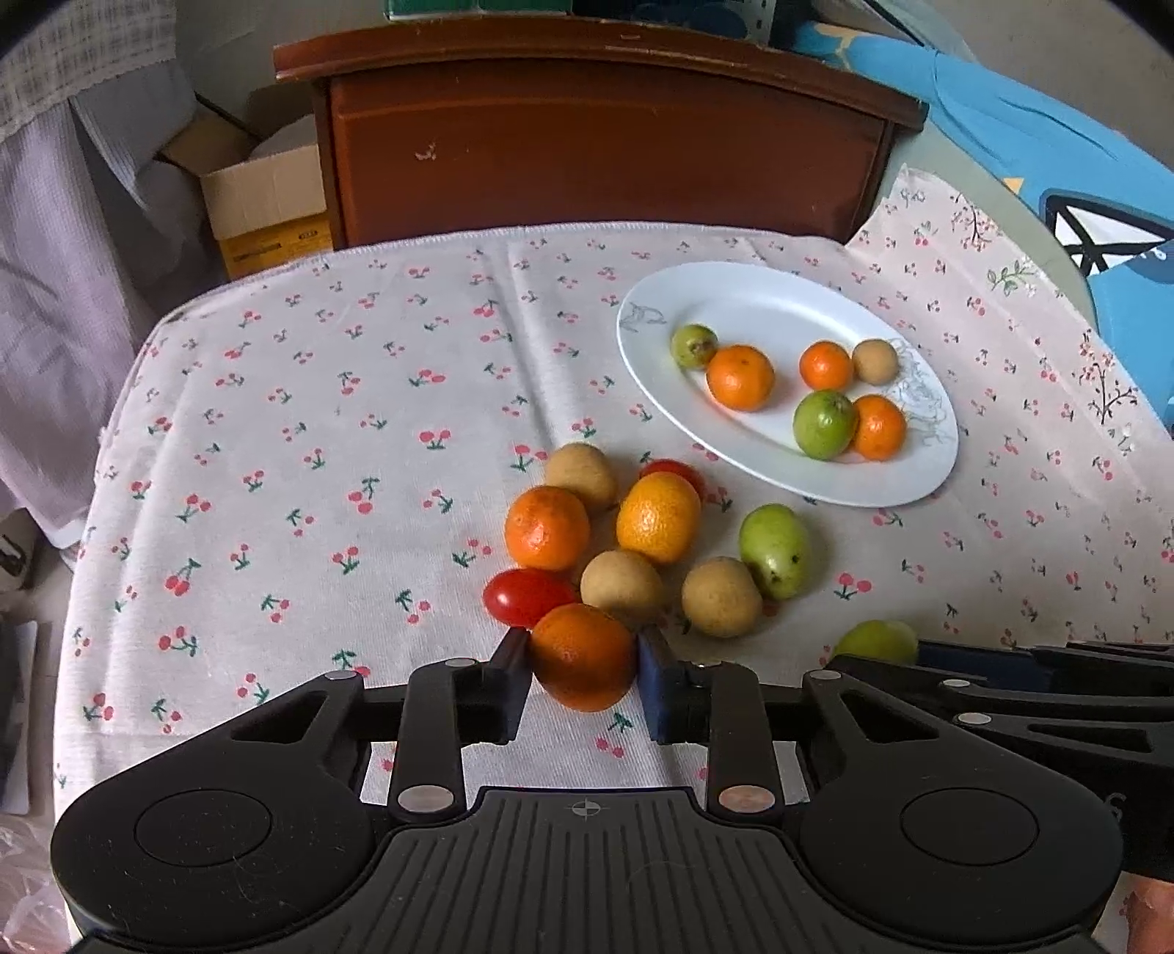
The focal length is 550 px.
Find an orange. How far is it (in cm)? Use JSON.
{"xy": [584, 665], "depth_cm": 13.9}
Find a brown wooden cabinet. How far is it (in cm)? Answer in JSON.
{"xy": [588, 140], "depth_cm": 31.6}
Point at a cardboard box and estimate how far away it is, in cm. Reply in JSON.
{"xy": [265, 206], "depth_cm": 37.5}
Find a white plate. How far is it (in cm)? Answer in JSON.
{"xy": [918, 470], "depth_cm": 23.8}
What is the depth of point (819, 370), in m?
0.26
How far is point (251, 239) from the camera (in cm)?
40.4
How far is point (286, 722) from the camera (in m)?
0.08
